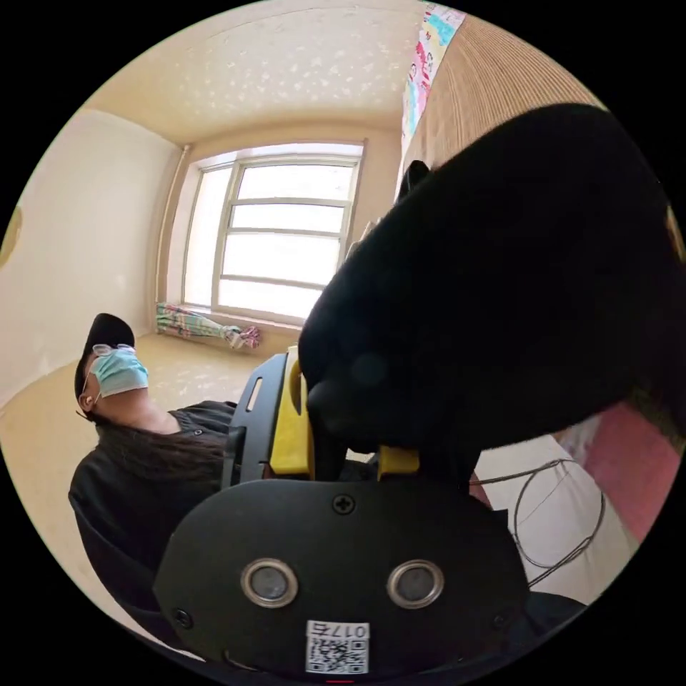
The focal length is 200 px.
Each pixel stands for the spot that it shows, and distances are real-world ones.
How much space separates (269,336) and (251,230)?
1.116m

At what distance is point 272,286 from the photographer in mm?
1877

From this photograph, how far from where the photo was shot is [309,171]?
1458mm

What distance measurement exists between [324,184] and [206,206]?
147.1 centimetres

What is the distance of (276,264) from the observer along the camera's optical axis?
5.907 ft

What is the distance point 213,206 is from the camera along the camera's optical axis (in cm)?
166.3

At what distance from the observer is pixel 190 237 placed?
1.819 m

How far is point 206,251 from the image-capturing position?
1.863 metres

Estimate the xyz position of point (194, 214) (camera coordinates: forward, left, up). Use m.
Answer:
(1.708, 1.856, 1.659)

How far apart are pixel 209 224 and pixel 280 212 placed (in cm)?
96.8

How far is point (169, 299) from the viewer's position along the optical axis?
1883mm

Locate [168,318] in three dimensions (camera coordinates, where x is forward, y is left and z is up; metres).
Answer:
(1.799, 2.074, 0.360)

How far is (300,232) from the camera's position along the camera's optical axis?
5.390ft

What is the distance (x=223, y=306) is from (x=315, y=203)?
1.490 m

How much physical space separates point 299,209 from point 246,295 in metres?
1.034

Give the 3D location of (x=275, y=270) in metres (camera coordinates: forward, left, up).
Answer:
(1.821, 0.690, 0.773)

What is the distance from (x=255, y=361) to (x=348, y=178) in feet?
6.655

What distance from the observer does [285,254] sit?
175.3cm
